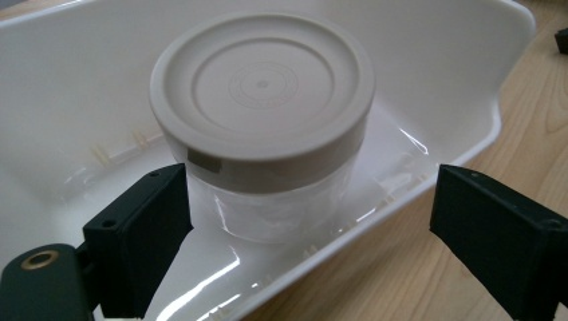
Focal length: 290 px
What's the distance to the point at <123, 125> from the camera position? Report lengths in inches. 7.0 inches
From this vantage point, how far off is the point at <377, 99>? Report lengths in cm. 21.2 centimeters
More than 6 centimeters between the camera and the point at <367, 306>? Yep
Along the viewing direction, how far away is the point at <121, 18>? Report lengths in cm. 14.5 centimeters
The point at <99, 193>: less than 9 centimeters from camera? Nope
